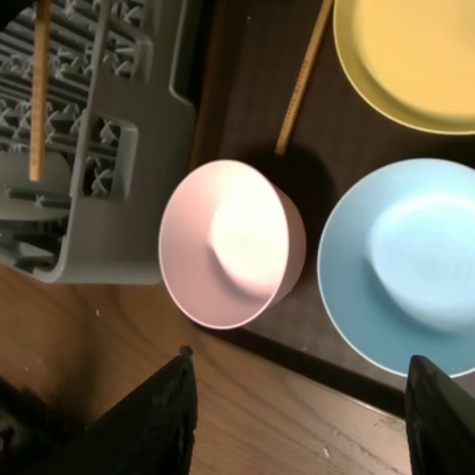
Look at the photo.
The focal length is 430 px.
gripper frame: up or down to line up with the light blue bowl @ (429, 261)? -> down
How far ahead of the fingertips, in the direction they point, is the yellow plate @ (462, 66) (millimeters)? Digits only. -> 217
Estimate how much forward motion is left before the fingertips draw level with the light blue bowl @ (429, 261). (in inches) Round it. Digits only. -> 7
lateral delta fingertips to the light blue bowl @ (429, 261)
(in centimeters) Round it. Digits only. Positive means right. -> 8
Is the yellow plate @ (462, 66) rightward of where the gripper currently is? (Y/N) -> Y
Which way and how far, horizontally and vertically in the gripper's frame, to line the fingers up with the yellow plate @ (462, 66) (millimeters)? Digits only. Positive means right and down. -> 104, -57
